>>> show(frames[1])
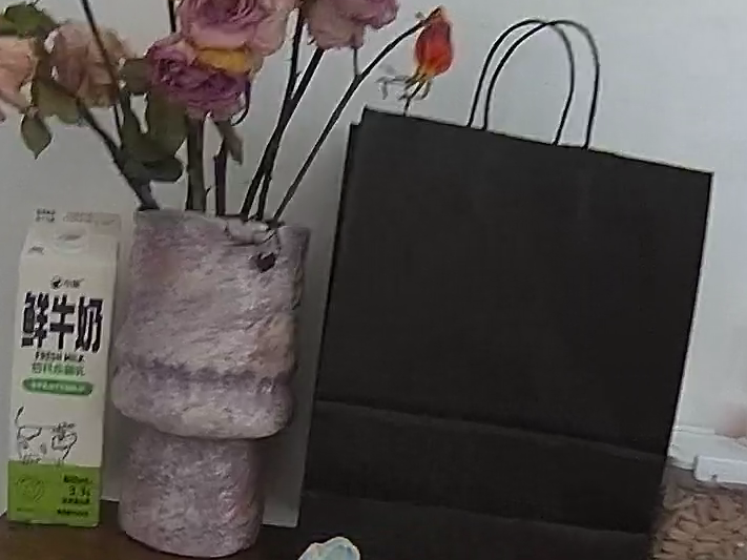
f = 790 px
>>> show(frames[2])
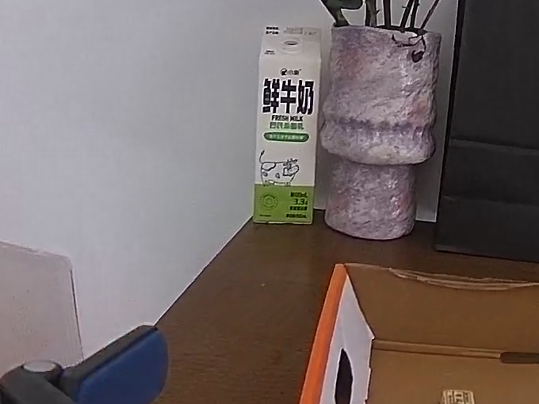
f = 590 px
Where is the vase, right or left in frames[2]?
right
